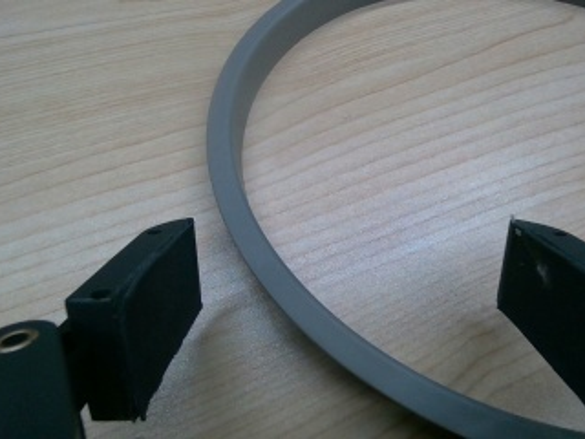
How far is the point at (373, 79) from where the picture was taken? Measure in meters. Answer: 0.157
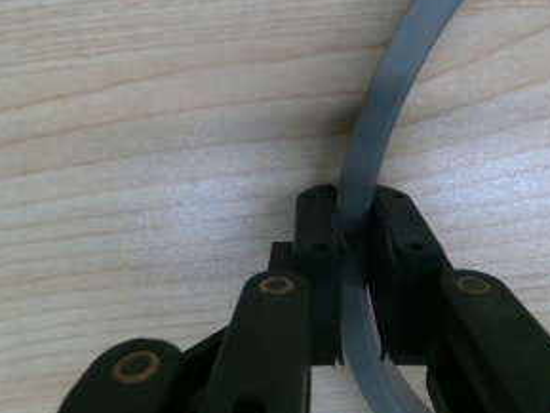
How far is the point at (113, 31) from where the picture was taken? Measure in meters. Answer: 0.097
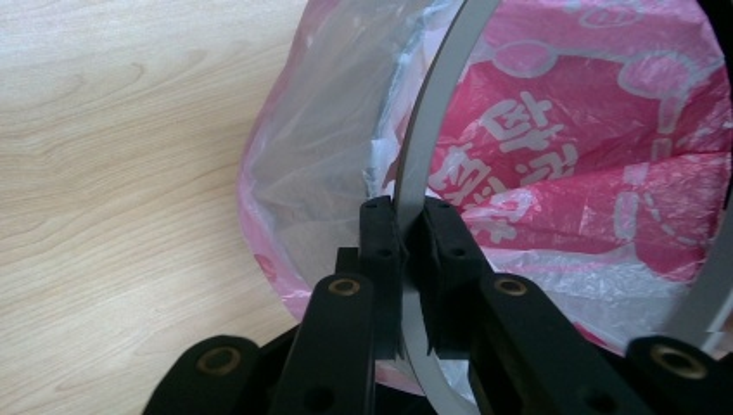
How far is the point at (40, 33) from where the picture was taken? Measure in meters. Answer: 0.274
